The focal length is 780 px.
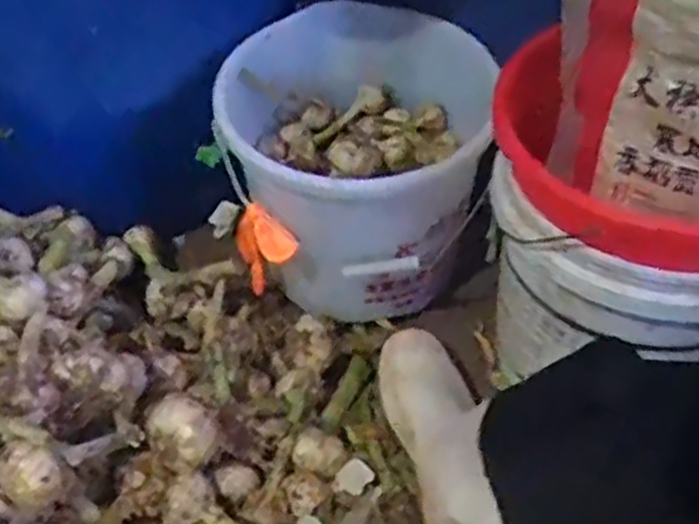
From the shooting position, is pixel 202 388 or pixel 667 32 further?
pixel 202 388

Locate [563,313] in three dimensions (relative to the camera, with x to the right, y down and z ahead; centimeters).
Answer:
(17.5, 4.2, 64.6)

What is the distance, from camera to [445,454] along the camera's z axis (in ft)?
2.129

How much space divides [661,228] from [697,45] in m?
0.128

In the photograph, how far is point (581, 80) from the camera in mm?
599

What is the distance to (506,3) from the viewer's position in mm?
762

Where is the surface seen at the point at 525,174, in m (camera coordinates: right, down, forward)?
(0.131, -0.065, 0.584)

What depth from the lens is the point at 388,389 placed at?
74.7 centimetres

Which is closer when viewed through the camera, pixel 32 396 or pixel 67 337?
pixel 32 396

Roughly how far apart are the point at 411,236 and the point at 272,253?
0.135 meters

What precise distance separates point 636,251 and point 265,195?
0.338m

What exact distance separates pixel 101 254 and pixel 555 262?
1.602 feet

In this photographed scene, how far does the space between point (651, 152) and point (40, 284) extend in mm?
528

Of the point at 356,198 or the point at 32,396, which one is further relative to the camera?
the point at 356,198

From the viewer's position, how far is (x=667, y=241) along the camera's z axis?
0.528 meters

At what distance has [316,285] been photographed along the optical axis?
807mm

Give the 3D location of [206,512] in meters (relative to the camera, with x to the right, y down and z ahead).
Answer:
(-0.115, 0.202, 0.633)

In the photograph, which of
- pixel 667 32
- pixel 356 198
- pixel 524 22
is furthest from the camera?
pixel 524 22

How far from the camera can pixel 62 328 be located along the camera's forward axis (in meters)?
0.701

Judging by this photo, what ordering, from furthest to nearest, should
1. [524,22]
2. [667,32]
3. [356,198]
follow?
[524,22] → [356,198] → [667,32]

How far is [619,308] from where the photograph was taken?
594 millimetres

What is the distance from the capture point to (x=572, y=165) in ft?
2.030

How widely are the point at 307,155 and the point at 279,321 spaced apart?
0.197 metres
